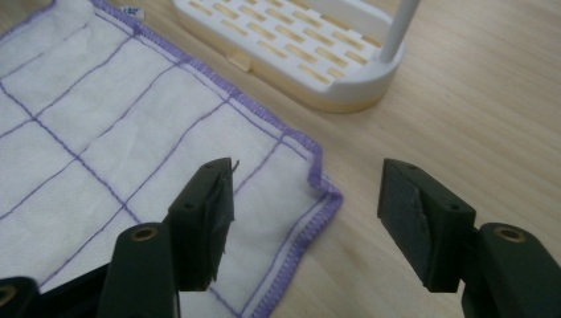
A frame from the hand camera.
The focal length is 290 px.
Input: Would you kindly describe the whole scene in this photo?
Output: A white cloth with purple grid lines and a purple edge lies on a light wood-grain surface. Behind it is a white plastic rack with rows of slots in its base and an upright post. Two dark gripper fingers reach in from the bottom of the view.
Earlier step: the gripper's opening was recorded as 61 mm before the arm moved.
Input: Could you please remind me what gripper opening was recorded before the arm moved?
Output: The recorded gripper opening was 61 mm.
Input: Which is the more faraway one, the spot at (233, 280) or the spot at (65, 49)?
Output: the spot at (65, 49)
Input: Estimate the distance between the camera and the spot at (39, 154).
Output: 15.9 centimeters
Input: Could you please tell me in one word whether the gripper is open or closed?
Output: Open
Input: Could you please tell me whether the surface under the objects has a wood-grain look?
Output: Yes, the surface has a light wood-grain look.
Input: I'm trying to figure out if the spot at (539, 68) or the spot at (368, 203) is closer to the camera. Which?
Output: the spot at (368, 203)
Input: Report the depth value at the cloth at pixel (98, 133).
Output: 16.4 centimeters
